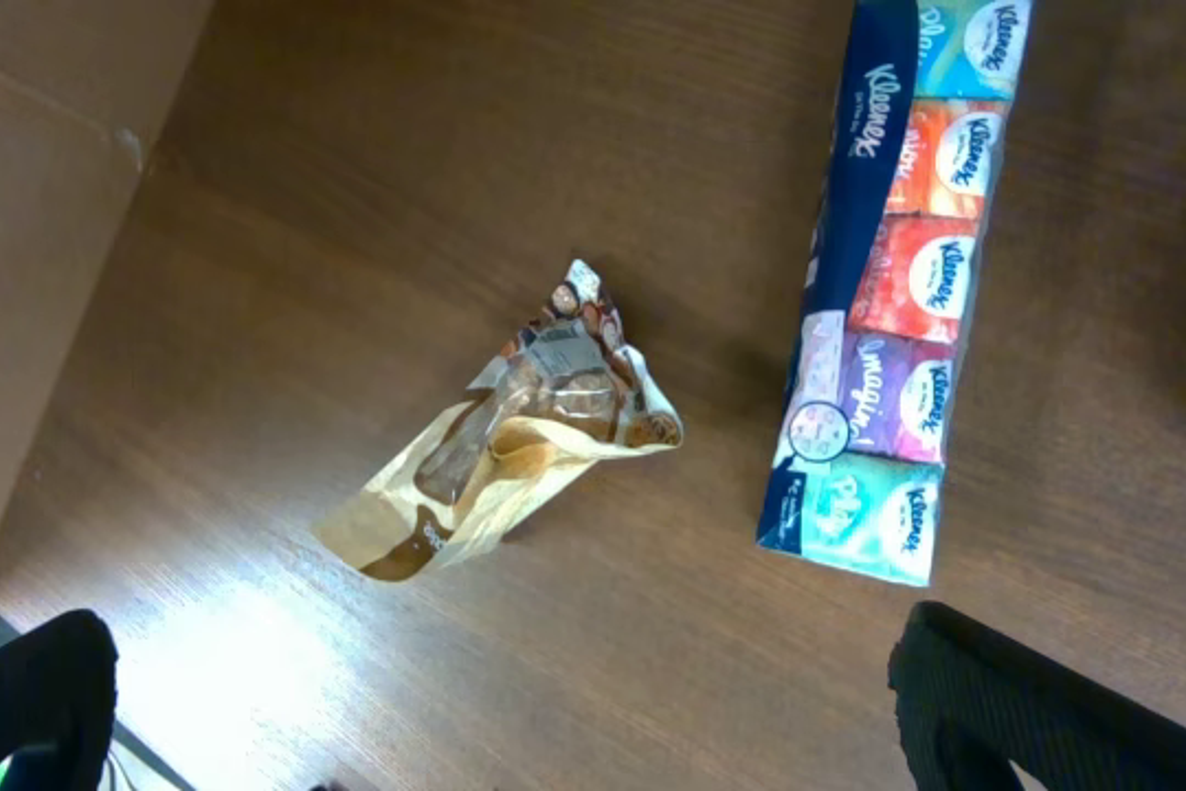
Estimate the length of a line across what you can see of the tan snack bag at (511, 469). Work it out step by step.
True span ≈ 17.3 cm
Edges: (404, 579), (631, 347)
Apparent span = sqrt((631 - 404)^2 + (579 - 347)^2) = 325 px
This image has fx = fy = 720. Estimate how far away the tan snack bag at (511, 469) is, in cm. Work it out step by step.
Depth = focal length * true span / apparent span = 720 * 17.3 / 325 = 38.3 cm
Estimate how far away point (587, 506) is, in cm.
41.2
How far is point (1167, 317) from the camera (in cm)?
32.6
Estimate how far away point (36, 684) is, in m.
0.077
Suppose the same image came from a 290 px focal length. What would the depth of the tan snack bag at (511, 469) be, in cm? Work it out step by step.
Depth = focal length * true span / apparent span = 290 * 17.3 / 325 = 15.4 cm
